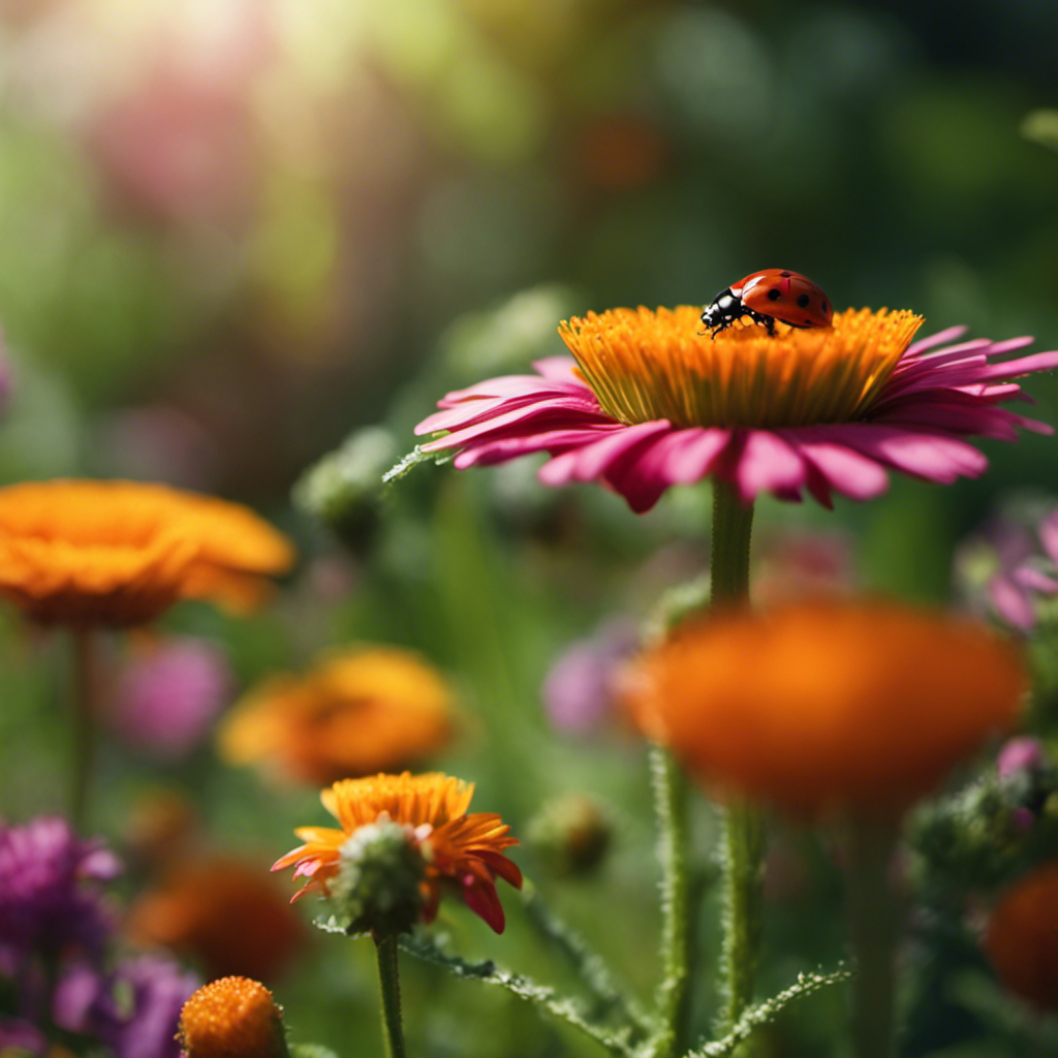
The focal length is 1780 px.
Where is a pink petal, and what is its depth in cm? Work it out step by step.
Pixel: (529, 444)
Edges: (453, 461), (622, 428)
Size in the image = sqrt((622 - 453)^2 + (461 - 428)^2) = 172 px
Physical size: about 1.0 cm
Depth = focal length * physical size / size in the image = 1780 * 1.0 / 172 = 10.3 cm
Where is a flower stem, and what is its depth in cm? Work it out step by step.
Pixel: (736, 813)
Edges: (727, 484), (732, 1029)
Size in the image = sqrt((732 - 727)^2 + (1029 - 484)^2) = 545 px
Physical size: about 3.4 cm
Depth = focal length * physical size / size in the image = 1780 * 3.4 / 545 = 11.1 cm
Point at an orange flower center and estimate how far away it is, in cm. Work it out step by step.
Pixel: (737, 365)
Edges: (578, 365), (895, 365)
Size in the image = 895 - 578 = 317 px
Physical size: about 1.9 cm
Depth = focal length * physical size / size in the image = 1780 * 1.9 / 317 = 10.7 cm
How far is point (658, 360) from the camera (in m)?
0.106
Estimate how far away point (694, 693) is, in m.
0.082
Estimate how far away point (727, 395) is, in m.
0.105
